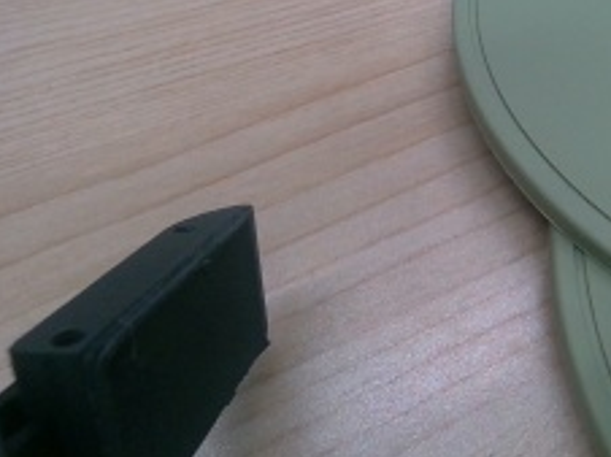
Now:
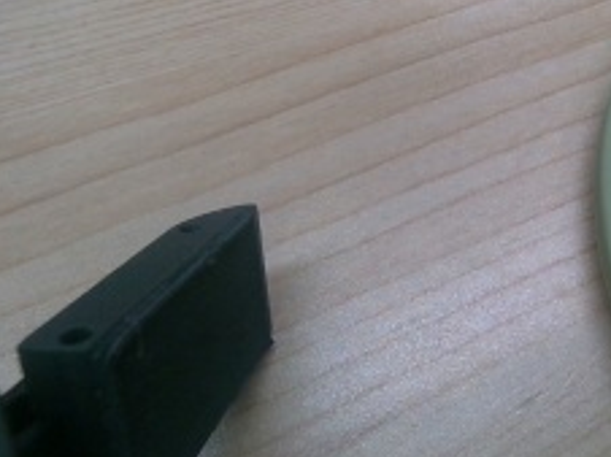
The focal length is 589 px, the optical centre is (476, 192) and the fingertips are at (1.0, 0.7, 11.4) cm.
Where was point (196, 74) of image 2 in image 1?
[156, 136]
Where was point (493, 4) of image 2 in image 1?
[452, 55]
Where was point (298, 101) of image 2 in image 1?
[257, 160]
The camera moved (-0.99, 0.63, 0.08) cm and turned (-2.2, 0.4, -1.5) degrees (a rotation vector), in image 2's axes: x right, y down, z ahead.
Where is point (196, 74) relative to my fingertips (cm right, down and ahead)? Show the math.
In image 1: (156, 136)
Lens distortion: small
With the camera's turn undone = (156, 136) rotated by (2.2, -0.4, 1.5) degrees = (151, 104)
Shift in x = 151 - 196 = -45 px
Pixels from centre = 151 - 476 = -325 px
Depth = (focal length · move right - pixels from centre · move ahead) / shift = (589 · (-0.99) - (-325) · 0.08) / (-45) = (-583.11 - (-26)) / (-45) = -557.11 / (-45) = 12.4 cm
Right of the camera = (x - centre x) · depth / focal length = (196 - 476) · 12.4 / 589 = -5.9 cm
Down from the camera = (y - centre y) · depth / focal length = (74 - 192) · 12.4 / 589 = -2.5 cm
Offset = (right, down, depth) - fingertips = (-5.9, -2.5, 12.4) - (1.0, 0.7, 11.4) = (-6.9, -3.2, 1.0) cm
If I closed now, would that point be between the fingertips? no
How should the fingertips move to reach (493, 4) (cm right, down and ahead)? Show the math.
In image 1: (452, 55)
Lens distortion: small
With the camera's turn undone = (452, 55) rotated by (2.2, -0.4, 1.5) degrees = (452, 30)
Shift in x = 452 - 493 = -41 px
Pixels from centre = 452 - 476 = -24 px
Depth = (focal length · move right - pixels from centre · move ahead) / shift = (589 · (-0.99) - (-24) · 0.08) / (-41) = (-583.11 - (-1.92)) / (-41) = -581.19 / (-41) = 14.2 cm
Right of the camera = (x - centre x) · depth / focal length = (493 - 476) · 14.2 / 589 = 0.4 cm
Down from the camera = (y - centre y) · depth / focal length = (4 - 192) · 14.2 / 589 = -4.5 cm
Offset = (right, down, depth) - fingertips = (0.4, -4.5, 14.2) - (1.0, 0.7, 11.4) = (-0.6, -5.2, 2.8) cm
If I closed now, would that point be between the fingertips? no
